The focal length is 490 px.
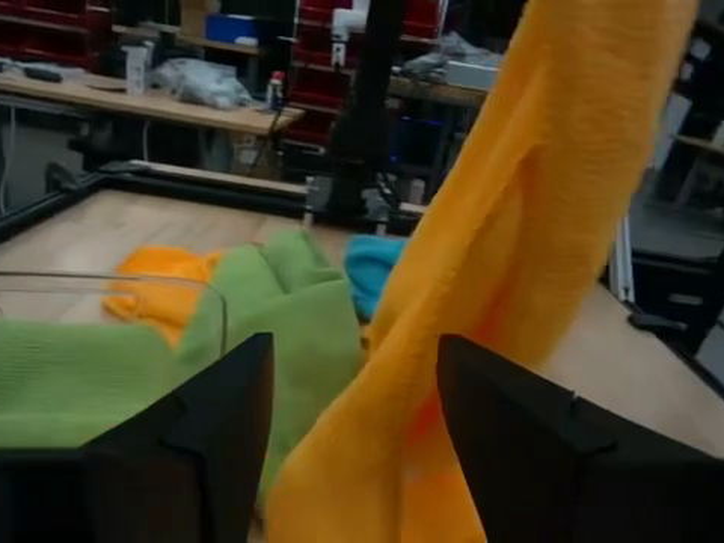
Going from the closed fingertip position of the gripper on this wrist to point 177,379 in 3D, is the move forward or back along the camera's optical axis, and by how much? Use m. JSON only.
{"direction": "forward", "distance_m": 0.119}

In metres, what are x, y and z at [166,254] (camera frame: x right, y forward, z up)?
(-0.203, 0.491, 0.018)

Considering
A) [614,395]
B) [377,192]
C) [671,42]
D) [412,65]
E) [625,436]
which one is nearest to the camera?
[625,436]

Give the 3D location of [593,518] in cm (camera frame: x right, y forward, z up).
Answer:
(2.7, 6.0, -2.9)

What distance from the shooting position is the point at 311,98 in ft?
11.892

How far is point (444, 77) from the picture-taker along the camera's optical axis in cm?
231.2

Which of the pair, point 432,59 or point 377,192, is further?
point 432,59

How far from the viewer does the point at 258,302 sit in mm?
369

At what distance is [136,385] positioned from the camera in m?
0.203

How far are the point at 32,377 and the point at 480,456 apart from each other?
190 millimetres

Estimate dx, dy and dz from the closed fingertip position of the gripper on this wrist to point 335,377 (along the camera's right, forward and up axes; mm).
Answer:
(-20, 229, -54)

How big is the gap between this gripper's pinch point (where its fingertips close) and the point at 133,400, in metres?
0.134

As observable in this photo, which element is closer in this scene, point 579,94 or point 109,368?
point 579,94

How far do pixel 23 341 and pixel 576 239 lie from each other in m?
0.215

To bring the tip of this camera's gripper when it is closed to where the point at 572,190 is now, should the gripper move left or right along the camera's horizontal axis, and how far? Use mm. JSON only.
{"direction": "right", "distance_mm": 46}

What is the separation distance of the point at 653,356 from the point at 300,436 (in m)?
0.394

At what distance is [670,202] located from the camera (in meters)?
4.498

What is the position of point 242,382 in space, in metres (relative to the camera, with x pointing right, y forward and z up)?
(-0.019, 0.076, -0.018)

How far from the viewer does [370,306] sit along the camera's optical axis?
425 mm

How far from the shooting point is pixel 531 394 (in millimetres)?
78

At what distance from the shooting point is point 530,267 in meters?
0.121

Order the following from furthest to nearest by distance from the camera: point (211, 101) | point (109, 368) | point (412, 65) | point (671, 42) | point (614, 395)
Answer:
1. point (412, 65)
2. point (211, 101)
3. point (614, 395)
4. point (109, 368)
5. point (671, 42)

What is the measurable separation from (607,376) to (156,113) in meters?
1.838

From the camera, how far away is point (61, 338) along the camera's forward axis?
0.205 meters

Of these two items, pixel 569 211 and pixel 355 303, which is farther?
pixel 355 303

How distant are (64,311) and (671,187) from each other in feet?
16.595

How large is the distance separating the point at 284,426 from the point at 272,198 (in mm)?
499
